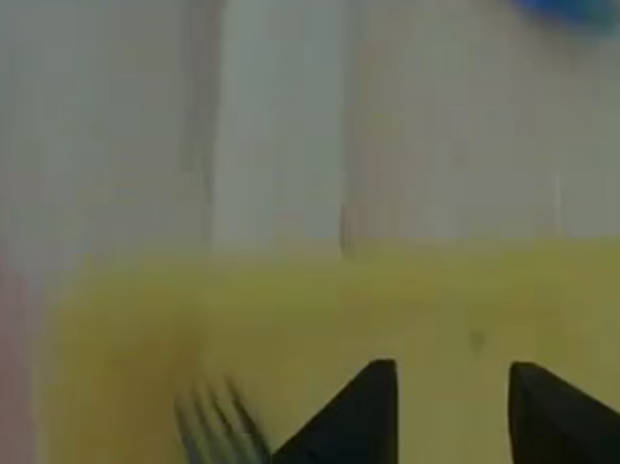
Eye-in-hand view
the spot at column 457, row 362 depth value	24 centimetres
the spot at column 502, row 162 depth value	27 centimetres
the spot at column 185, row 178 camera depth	25 centimetres
